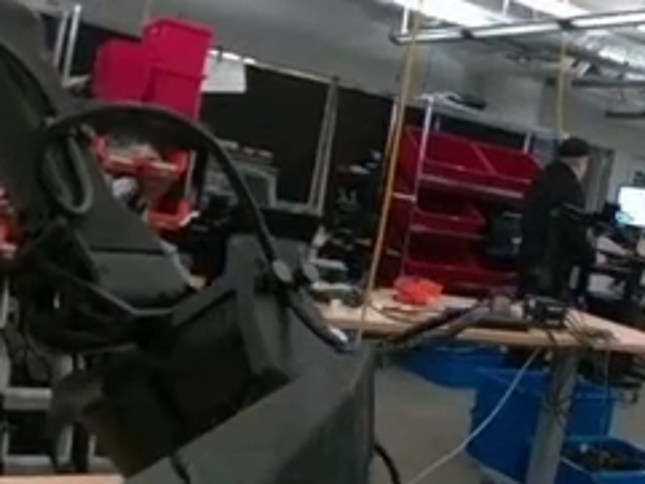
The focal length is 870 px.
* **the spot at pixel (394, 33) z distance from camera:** 5.42 m
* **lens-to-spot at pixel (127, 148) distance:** 2.25 m
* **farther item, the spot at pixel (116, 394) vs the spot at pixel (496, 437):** the spot at pixel (496, 437)
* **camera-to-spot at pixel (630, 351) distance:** 2.70 m
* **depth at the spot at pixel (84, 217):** 0.48 m
